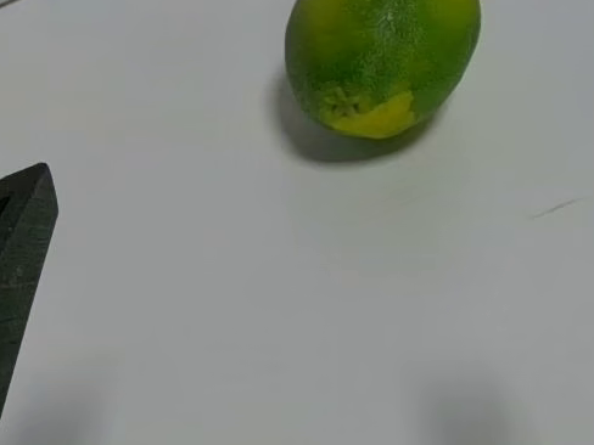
<question>What's the camera depth reading for point (416, 321)?</question>
<answer>about 24.3 cm</answer>
<question>Range to point (547, 135)?</question>
<answer>about 30.2 cm</answer>
<question>Estimate the distance from the camera to point (223, 248).</question>
<answer>about 26.8 cm</answer>
<question>Camera distance of point (542, 240)?</question>
<answer>about 26.4 cm</answer>
<question>What's the camera depth reading for point (566, 285)?</question>
<answer>about 25.1 cm</answer>
<question>For this image, determine the depth of point (321, 110).</question>
<answer>about 27.6 cm</answer>
<question>Find out if point (412, 84) is farther than 10 cm from the camera
Write 1 for yes and 0 for no.</question>
<answer>1</answer>
